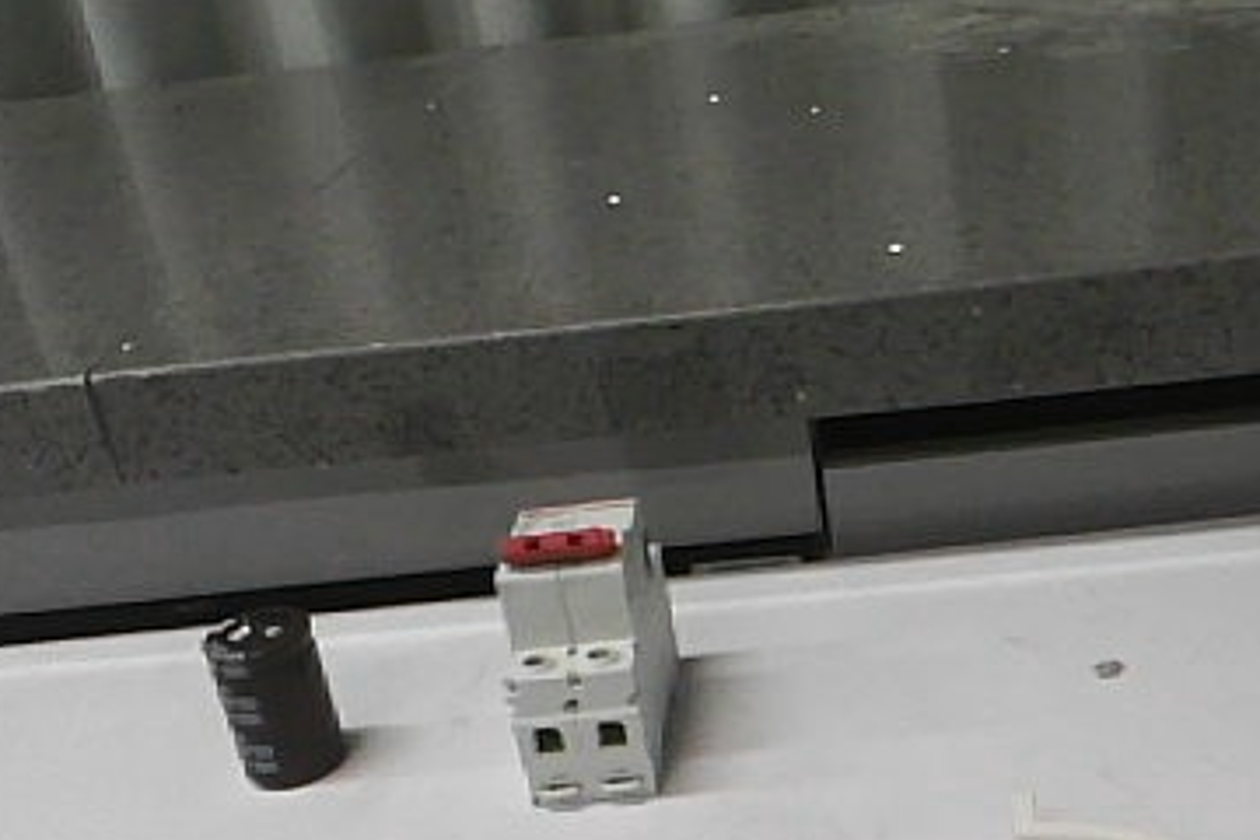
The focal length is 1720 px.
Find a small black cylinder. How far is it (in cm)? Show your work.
Position in the image: (267, 670)
Opposite edges: (248, 612), (304, 781)
Size in pixels = √((304 - 248)² + (781 - 612)²) = 178 px
True size ≈ 5.2 cm
Depth = focal length · true size / size in pixels = 1720 · 5.2 / 178 = 50.2 cm
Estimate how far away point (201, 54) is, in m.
1.081
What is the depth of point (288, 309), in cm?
60.2
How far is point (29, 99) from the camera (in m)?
1.091
